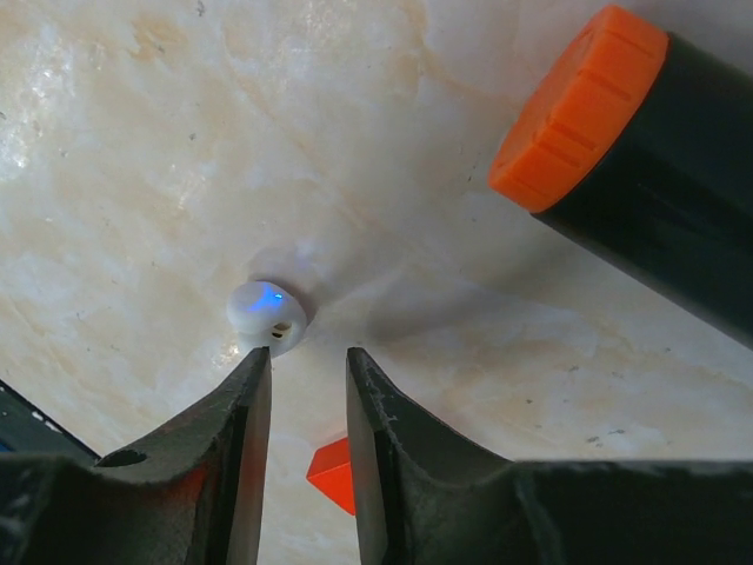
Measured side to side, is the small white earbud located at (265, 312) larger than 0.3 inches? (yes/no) Yes
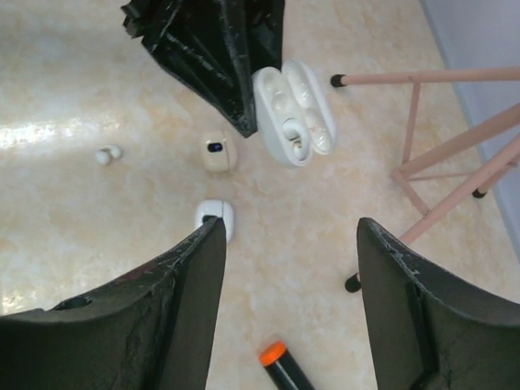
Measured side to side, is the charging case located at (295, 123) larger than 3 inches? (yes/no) No
